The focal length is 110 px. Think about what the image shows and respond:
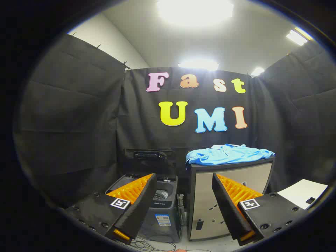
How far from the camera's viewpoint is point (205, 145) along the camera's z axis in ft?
3.766

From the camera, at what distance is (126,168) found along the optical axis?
2.345 ft

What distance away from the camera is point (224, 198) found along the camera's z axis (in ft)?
0.266

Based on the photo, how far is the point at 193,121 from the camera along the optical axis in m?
1.227

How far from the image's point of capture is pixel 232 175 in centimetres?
34.1

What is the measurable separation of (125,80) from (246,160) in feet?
4.999

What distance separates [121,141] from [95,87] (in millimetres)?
678

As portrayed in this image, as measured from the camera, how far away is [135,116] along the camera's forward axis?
1221mm

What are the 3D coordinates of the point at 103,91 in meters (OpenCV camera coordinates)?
(-0.677, -0.411, 1.004)

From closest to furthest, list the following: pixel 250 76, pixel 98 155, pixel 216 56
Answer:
1. pixel 98 155
2. pixel 250 76
3. pixel 216 56

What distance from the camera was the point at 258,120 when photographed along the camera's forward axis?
3.464 ft

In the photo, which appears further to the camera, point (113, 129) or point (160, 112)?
point (160, 112)

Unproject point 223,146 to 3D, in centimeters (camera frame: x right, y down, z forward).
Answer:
(28.4, 12.5, 52.9)

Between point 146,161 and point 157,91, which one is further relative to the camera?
point 157,91

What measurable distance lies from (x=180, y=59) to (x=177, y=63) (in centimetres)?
19.6

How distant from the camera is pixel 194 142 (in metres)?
1.176

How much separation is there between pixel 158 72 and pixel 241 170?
1.495m
